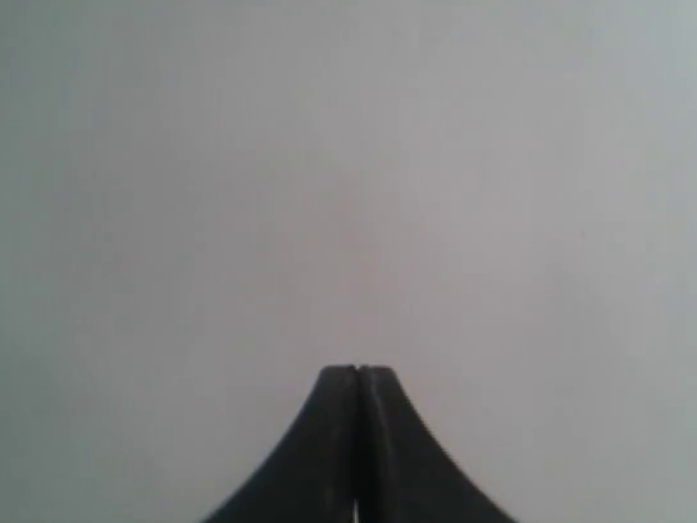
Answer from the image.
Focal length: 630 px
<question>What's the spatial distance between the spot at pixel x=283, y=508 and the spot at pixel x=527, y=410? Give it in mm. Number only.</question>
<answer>638</answer>
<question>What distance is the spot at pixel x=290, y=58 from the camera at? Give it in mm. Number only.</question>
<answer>601</answer>
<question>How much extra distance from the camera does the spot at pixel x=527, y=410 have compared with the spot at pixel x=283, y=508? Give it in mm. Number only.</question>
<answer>594</answer>
